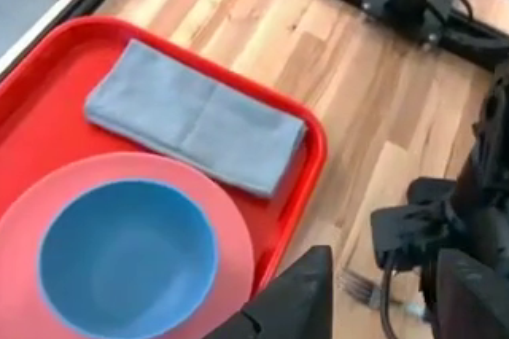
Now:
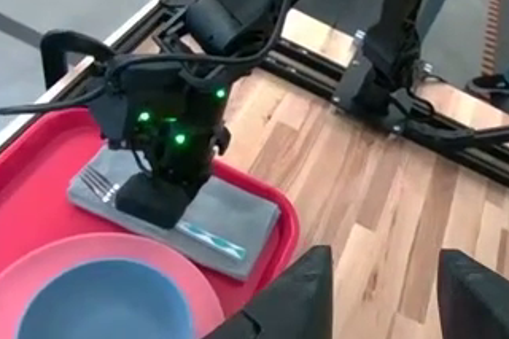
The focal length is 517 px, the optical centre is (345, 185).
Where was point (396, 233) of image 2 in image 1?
[430, 152]
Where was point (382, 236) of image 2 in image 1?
[415, 156]
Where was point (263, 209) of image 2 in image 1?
[288, 126]
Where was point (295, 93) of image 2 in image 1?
out of view
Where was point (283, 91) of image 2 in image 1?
out of view
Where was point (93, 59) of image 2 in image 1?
out of view
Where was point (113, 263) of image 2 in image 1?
[134, 183]
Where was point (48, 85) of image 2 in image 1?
out of view
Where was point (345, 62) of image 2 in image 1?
out of view
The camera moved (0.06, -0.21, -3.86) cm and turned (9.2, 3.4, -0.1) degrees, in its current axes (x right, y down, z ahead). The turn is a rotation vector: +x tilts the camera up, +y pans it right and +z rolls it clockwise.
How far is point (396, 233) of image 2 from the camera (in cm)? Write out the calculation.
In image 1: (430, 152)
Lens distortion: small
Without the rotation = (430, 152) rotated by (-9.2, -3.4, 0.1) degrees = (399, 235)
Shift in x = 399 − 396 = 3 px, too small to triangulate
Depth ≈ 74.5 cm
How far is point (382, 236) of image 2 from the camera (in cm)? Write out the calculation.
In image 1: (415, 156)
Lens distortion: small
Without the rotation = (415, 156) rotated by (-9.2, -3.4, 0.1) degrees = (384, 239)
Shift in y = 239 − 236 = 3 px, too small to triangulate
Depth ≈ 73.4 cm
